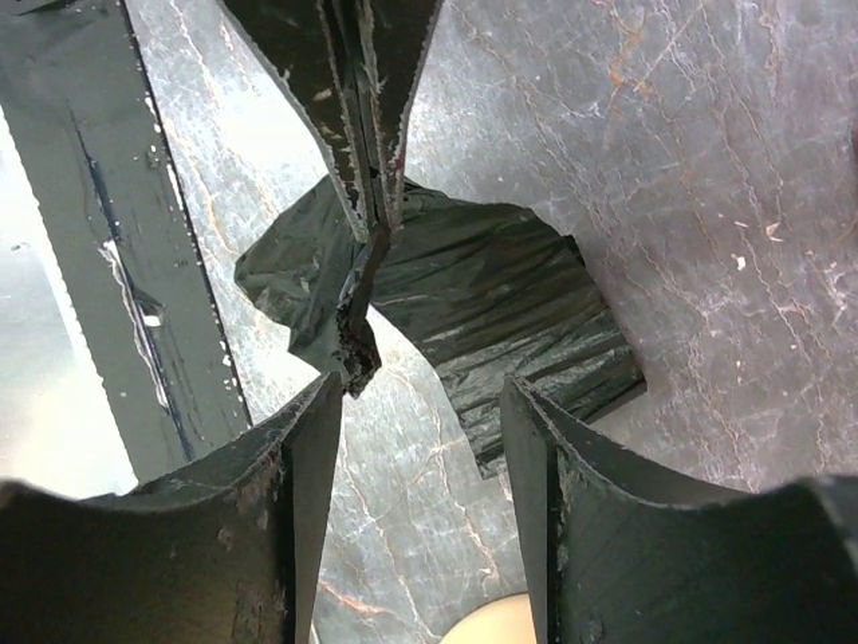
measured depth of the black plastic trash bag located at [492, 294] - 33.8 cm
the black plastic trash bag sideways correction - right by 4.6 cm
